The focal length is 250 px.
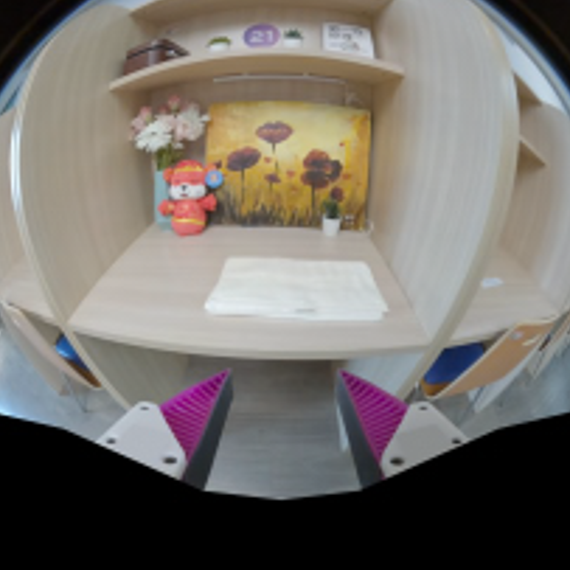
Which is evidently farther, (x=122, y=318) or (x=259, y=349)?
(x=122, y=318)

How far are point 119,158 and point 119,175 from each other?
51 mm

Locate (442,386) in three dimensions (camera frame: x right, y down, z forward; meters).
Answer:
(0.512, 0.333, 0.625)

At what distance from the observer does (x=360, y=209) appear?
71.0 cm

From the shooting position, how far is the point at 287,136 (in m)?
0.61

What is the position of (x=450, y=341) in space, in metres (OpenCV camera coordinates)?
(0.328, 0.114, 0.395)

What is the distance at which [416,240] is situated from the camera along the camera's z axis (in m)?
0.44

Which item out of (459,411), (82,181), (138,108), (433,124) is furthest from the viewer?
(459,411)

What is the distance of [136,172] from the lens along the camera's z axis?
0.61m

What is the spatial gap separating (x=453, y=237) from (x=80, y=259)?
2.463 feet

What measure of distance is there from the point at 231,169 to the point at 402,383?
0.72 meters

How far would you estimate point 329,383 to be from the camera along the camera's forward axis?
3.688 ft

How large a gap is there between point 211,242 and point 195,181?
0.19 meters

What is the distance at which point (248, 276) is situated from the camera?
0.52 metres

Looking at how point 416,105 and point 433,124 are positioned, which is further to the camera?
point 416,105

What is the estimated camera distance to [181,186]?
60.1cm

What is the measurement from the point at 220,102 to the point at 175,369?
1.07 metres

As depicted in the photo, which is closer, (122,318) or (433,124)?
(433,124)

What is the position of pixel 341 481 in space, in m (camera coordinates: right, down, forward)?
(0.226, 0.787, 0.714)

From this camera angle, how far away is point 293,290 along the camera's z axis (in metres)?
0.47

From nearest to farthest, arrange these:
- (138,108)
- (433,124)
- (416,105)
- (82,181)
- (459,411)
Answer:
(433,124)
(416,105)
(82,181)
(138,108)
(459,411)

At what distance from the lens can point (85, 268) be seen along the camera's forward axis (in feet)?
1.44

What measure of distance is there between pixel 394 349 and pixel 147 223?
2.700 ft
